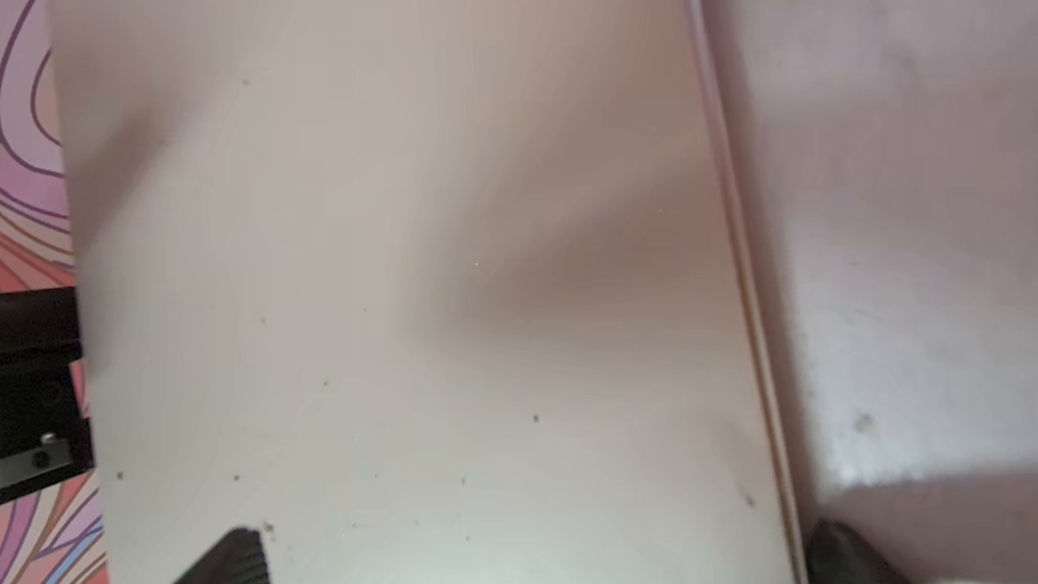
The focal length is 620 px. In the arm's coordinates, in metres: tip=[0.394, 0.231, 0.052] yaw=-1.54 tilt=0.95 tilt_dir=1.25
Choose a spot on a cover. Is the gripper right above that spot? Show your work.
Cover: pixel (394, 137)
Where the gripper would land: (644, 492)
Offset right in the picture: about -0.057 m
Offset up in the picture: about 0.056 m
Picture right, in the arm's axes = (cos(yaw), sin(yaw)) = (cos(-1.54), sin(-1.54)) = (0.031, -1.000)
Picture up, in the arm's axes = (-sin(yaw), cos(yaw)) = (1.000, 0.031)
Move = offset right * picture right + offset up * picture up = -0.057 * (0.031, -1.000) + 0.056 * (1.000, 0.031) = (0.054, 0.059) m
Goal = tip + move = (0.394, 0.231) + (0.054, 0.059) = (0.448, 0.290) m
Distance to move = sqrt(0.054^2 + 0.059^2) = 0.080 m
Lined up (within 0.02 m)? 0.080 >= 0.02, so no
